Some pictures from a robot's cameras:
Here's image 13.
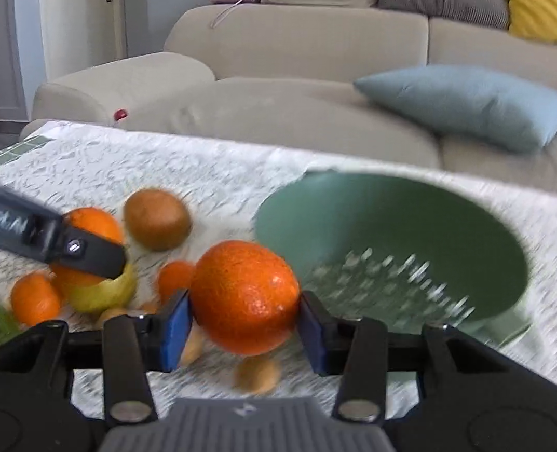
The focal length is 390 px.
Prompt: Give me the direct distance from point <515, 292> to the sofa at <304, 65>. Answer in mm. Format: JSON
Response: {"value_mm": 1188}

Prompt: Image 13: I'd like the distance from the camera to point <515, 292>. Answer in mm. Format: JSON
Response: {"value_mm": 208}

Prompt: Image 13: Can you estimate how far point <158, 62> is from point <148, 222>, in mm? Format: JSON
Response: {"value_mm": 1017}

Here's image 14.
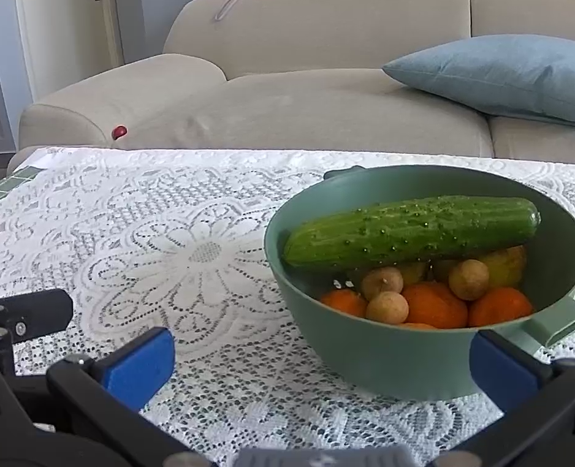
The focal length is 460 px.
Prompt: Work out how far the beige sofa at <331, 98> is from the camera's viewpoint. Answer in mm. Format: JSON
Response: {"value_mm": 842}

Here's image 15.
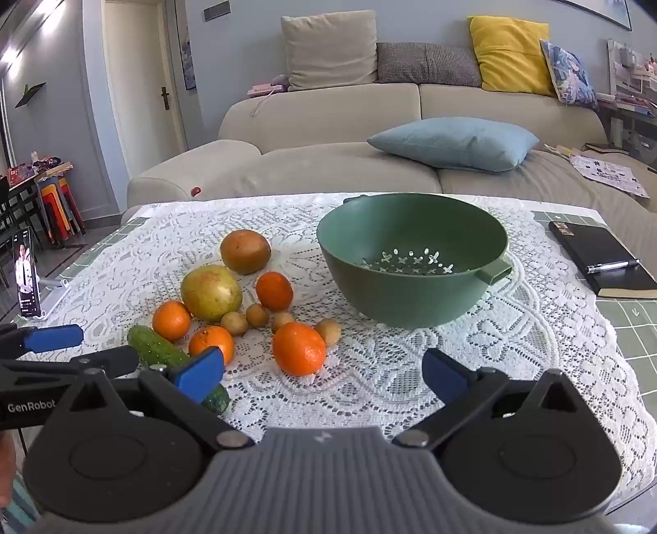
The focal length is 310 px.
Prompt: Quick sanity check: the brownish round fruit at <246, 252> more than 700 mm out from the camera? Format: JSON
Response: {"value": false}

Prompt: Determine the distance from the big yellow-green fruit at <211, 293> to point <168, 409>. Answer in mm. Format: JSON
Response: {"value_mm": 249}

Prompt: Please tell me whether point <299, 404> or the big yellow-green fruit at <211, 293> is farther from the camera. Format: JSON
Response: {"value": "big yellow-green fruit at <211, 293>"}

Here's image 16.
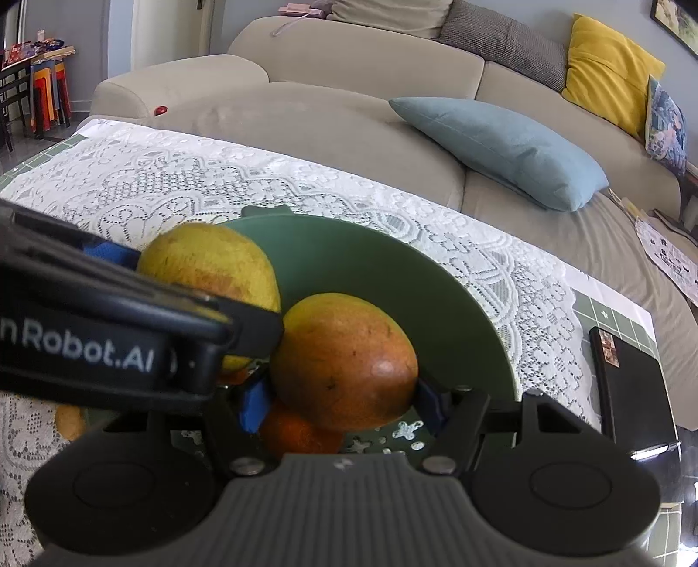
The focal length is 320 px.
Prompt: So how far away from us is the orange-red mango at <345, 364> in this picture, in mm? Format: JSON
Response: {"value_mm": 108}

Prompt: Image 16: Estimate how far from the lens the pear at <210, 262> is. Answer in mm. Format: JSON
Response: {"value_mm": 112}

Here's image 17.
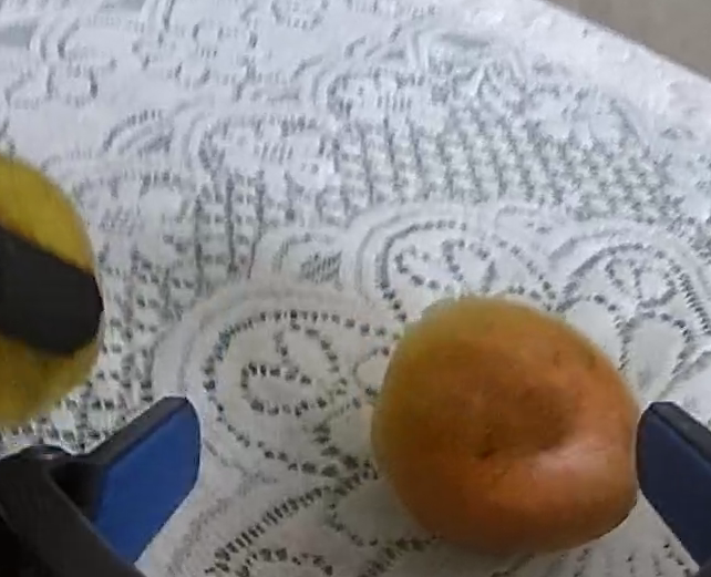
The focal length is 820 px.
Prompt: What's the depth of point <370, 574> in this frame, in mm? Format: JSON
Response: {"value_mm": 197}

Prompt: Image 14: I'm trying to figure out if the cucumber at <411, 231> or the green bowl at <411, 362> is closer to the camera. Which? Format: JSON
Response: {"value": "green bowl"}

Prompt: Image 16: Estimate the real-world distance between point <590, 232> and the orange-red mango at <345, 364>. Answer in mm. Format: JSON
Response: {"value_mm": 631}

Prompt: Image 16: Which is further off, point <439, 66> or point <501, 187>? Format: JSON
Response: {"value": "point <439, 66>"}

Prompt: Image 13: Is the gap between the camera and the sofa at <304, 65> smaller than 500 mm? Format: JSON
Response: {"value": false}

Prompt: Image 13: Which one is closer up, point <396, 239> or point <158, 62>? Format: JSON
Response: {"value": "point <396, 239>"}

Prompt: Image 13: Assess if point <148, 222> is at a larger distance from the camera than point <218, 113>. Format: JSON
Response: {"value": false}

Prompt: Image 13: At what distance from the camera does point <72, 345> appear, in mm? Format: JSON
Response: {"value_mm": 81}

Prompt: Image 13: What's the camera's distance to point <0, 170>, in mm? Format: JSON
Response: {"value_mm": 531}

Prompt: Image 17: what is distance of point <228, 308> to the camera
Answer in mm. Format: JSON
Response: {"value_mm": 258}

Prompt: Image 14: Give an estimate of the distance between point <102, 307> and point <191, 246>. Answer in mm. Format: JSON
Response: {"value_mm": 107}

